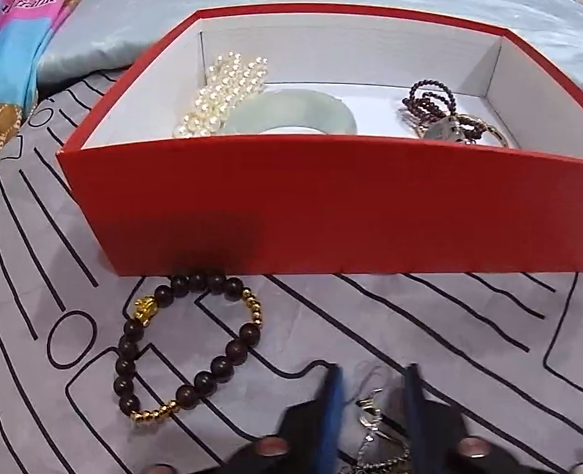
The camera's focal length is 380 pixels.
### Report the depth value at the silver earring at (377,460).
10.4 centimeters

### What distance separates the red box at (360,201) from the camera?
12.1 centimeters

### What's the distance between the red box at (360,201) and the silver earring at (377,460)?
8.5 centimeters

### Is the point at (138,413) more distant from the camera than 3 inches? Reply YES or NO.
YES

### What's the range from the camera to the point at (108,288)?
15.2 centimeters

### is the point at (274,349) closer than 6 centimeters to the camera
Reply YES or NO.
NO

